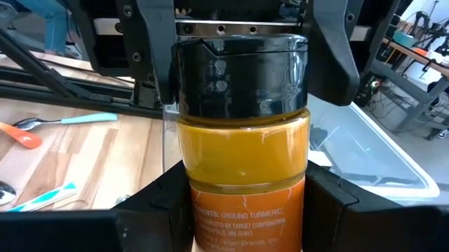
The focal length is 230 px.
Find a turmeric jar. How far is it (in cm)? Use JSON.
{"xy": [243, 120], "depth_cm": 6.3}
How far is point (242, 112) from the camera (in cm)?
6.2
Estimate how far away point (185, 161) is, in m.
0.076
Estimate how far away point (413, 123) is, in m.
2.763
